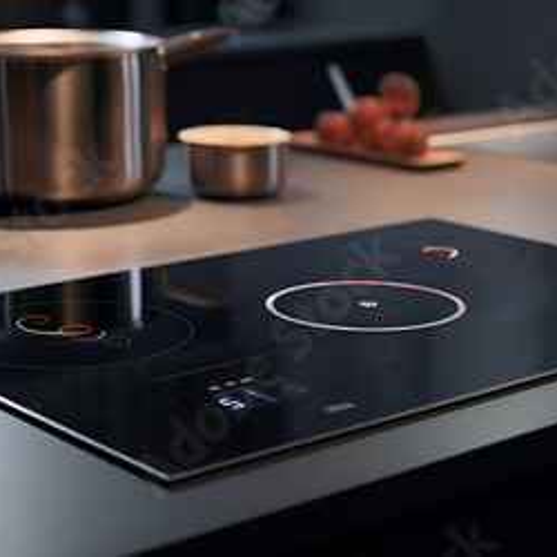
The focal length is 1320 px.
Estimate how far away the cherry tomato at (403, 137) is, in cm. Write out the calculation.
Opposite edges: (384, 140), (427, 140)
Actual span ~ 5.7 cm
Span in pixels = 427 - 384 = 43 px
Depth = focal length * actual span / span in pixels = 1320 * 5.7 / 43 = 175.0 cm
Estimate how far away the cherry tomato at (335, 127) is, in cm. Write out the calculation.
Opposite edges: (314, 127), (353, 127)
Actual span ~ 5.4 cm
Span in pixels = 353 - 314 = 39 px
Depth = focal length * actual span / span in pixels = 1320 * 5.4 / 39 = 182.8 cm
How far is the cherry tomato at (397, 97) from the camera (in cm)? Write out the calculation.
Opposite edges: (400, 71), (400, 116)
Actual span ~ 6.4 cm
Span in pixels = 116 - 71 = 45 px
Depth = focal length * actual span / span in pixels = 1320 * 6.4 / 45 = 187.7 cm
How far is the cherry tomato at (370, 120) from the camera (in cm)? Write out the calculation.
Opposite edges: (370, 96), (370, 145)
Actual span ~ 6.8 cm
Span in pixels = 145 - 96 = 49 px
Depth = focal length * actual span / span in pixels = 1320 * 6.8 / 49 = 183.2 cm
